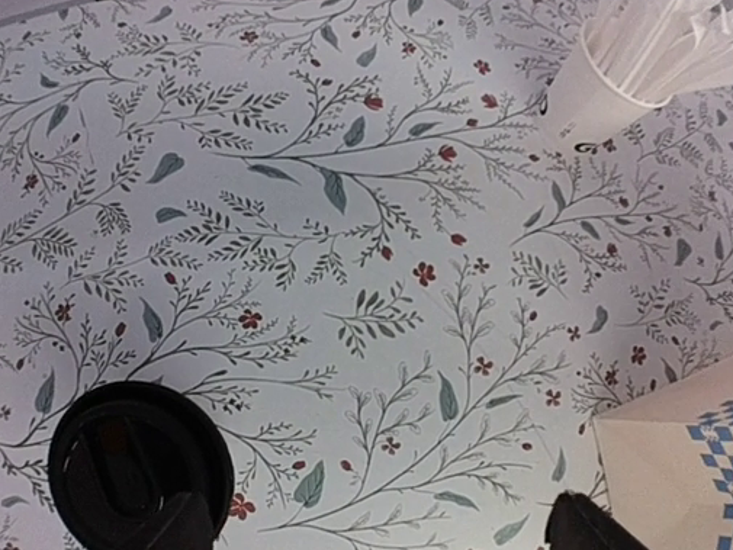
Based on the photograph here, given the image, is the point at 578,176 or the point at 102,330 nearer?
the point at 102,330

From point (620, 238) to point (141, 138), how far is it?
1.341 feet

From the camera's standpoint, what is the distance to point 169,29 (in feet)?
1.257

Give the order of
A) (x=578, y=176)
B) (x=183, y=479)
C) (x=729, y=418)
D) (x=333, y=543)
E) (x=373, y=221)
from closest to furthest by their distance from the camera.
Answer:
(x=183, y=479) < (x=729, y=418) < (x=333, y=543) < (x=373, y=221) < (x=578, y=176)

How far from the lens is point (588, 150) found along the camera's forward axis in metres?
0.389

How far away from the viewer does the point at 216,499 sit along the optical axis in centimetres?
19.3

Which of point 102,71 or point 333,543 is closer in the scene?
point 333,543

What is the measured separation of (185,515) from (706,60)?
1.032 feet

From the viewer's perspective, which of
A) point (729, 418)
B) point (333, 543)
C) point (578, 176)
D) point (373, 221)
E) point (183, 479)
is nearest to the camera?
point (183, 479)

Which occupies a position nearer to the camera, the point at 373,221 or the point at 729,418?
the point at 729,418

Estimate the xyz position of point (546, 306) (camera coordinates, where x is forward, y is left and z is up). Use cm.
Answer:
(36.5, -13.9, -2.5)

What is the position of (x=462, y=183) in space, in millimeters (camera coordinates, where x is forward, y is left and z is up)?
(383, -76, 73)

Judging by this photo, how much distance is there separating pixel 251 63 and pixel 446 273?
0.780 ft

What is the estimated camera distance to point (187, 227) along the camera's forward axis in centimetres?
33.8

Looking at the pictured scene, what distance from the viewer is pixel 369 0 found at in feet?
1.394

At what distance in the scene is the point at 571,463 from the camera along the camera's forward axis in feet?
1.095

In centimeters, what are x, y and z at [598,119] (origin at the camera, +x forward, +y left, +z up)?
(34.1, -17.9, 12.0)

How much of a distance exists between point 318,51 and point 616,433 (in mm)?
390

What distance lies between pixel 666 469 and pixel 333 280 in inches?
10.52

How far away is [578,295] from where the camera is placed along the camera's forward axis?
1.222 ft

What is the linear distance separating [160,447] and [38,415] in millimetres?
173

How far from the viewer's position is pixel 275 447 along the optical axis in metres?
0.307

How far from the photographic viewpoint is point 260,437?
30.8cm
